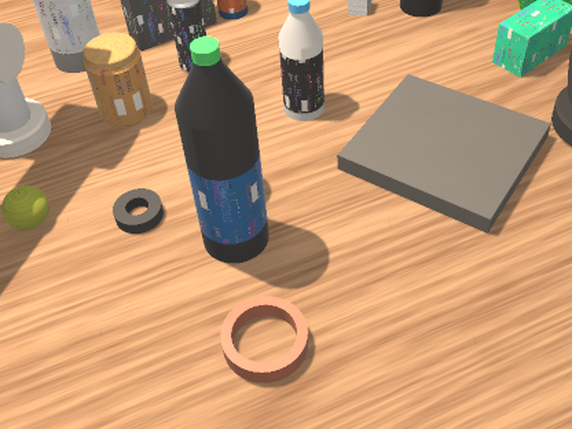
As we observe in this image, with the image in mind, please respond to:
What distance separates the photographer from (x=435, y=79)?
116.4 cm

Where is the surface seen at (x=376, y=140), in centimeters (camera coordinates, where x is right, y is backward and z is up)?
(12.8, -103.5, 10.5)

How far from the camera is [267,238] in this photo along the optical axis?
0.956m

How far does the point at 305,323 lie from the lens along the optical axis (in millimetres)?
849

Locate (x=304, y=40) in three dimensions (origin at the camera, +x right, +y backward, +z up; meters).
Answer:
(0.026, -1.008, 0.244)

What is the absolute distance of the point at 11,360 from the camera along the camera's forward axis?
866 mm

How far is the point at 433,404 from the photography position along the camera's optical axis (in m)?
0.802

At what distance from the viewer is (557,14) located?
113.3 cm

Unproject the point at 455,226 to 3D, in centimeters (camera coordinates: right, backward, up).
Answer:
(22.3, -96.2, -1.5)

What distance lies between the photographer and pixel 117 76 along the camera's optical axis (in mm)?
1051

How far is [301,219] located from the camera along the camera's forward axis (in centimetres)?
98.5

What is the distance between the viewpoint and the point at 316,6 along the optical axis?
132.1 cm
